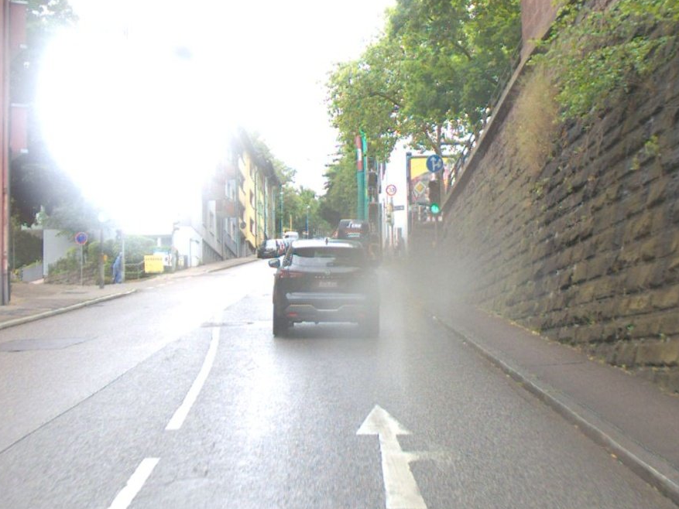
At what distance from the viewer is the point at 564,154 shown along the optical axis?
20.7 meters

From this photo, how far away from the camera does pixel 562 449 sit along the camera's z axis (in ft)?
31.6

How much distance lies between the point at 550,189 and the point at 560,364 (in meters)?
6.27

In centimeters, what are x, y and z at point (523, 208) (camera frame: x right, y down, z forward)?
(356, -85, 2402)

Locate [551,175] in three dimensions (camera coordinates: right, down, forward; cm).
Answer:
(362, -127, 2126)

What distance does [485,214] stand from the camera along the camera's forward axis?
30.1 m

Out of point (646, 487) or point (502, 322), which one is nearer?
point (646, 487)

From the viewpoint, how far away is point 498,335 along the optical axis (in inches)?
790

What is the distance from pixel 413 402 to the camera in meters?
12.8

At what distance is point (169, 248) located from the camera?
69130mm

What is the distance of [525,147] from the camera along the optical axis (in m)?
22.7

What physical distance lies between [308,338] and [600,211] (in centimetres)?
575

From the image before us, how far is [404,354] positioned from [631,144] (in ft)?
14.6

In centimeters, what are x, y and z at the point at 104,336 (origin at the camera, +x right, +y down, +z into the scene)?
(-414, 138, 2220)

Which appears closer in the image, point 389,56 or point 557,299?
point 557,299

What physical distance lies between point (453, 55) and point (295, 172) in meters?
20.0

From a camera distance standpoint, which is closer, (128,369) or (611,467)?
(611,467)

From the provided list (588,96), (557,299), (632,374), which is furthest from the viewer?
(557,299)

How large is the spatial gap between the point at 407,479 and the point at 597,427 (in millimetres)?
2477

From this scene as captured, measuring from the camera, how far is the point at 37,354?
1890cm

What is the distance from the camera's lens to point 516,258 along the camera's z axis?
23.8 metres

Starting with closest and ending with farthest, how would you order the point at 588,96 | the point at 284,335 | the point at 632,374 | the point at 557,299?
1. the point at 632,374
2. the point at 588,96
3. the point at 557,299
4. the point at 284,335

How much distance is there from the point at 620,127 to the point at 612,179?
0.68 m
